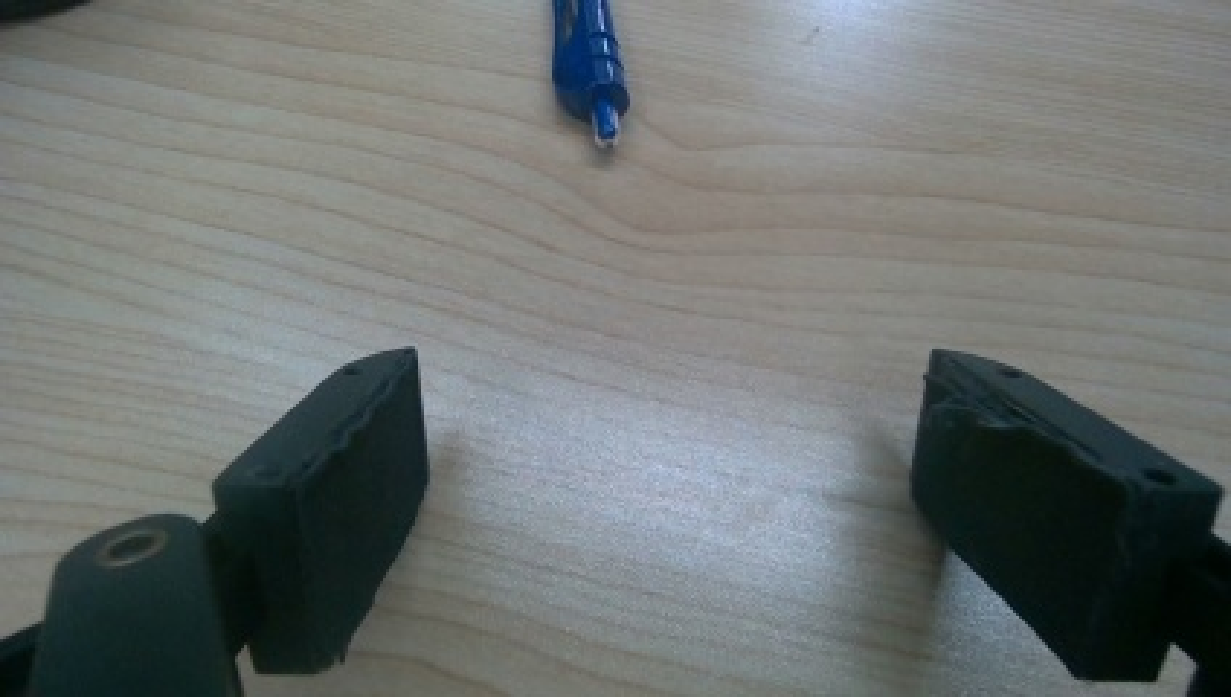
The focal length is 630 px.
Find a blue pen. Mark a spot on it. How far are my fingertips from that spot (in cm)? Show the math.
Where the fingertips would meet: pixel (664, 384), depth: about 11.2 cm
Blue pen: pixel (587, 68), depth: about 13.8 cm
Ahead = object depth - fingertip depth = 13.8 - 11.2 = 2.6 cm
Right of the fingertips: about -1.5 cm
Down from the fingertips: about -6.8 cm
Straight-line distance = sqrt(ahead^2 + right^2 + down^2) = sqrt(2.6^2 + (-1.5)^2 + (-6.8)^2) = 7.4 cm
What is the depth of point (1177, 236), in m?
0.127
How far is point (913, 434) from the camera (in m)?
0.108
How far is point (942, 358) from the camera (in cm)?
8.7
